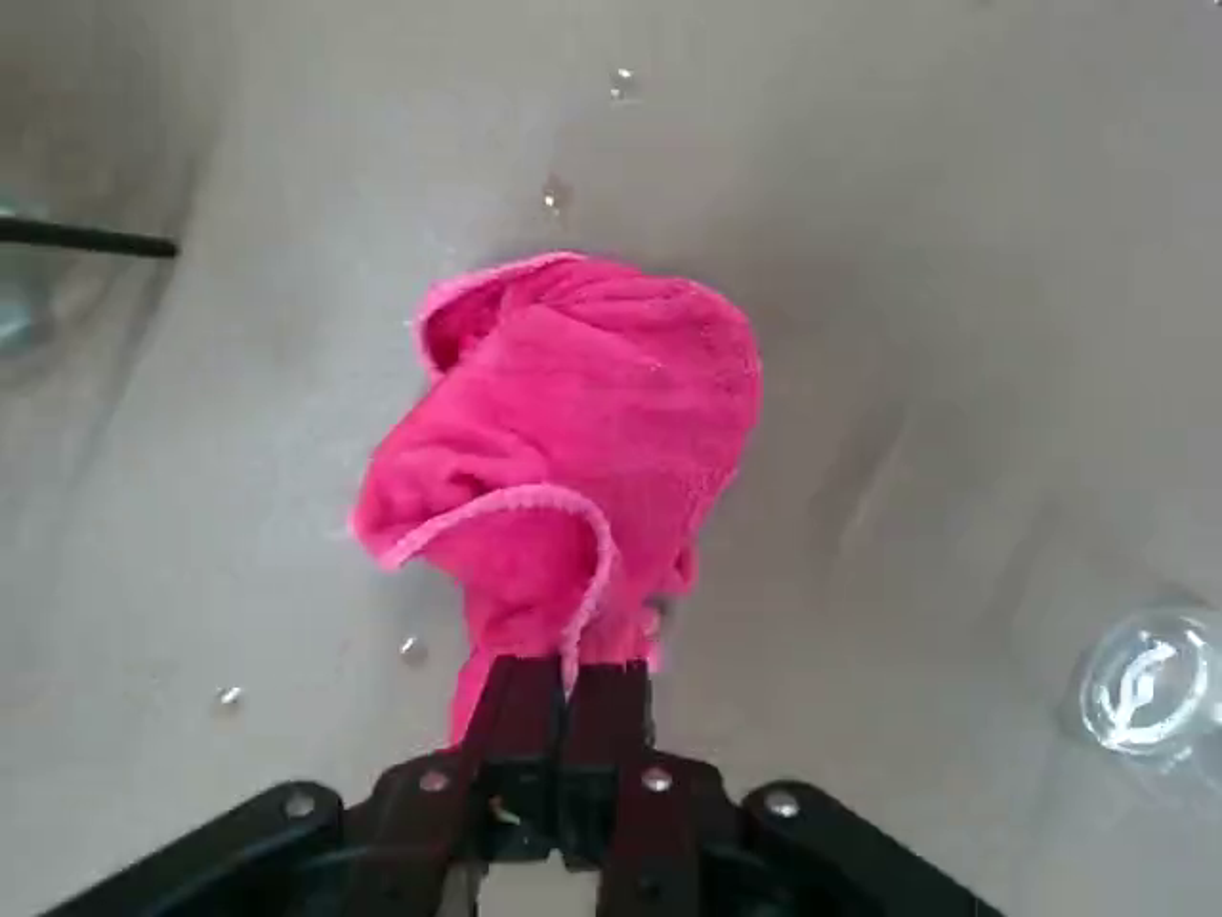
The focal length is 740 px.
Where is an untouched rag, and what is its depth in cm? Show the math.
Position in the image: (566, 453)
Edges: (380, 445), (694, 552)
Size in the image = √((694 - 380)² + (552 - 445)²) = 332 px
Physical size ≈ 9.3 cm
Depth = focal length × physical size / size in the image = 740 × 9.3 / 332 = 20.7 cm
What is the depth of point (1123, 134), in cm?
22.3
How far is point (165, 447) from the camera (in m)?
0.221
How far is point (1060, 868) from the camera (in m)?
0.281
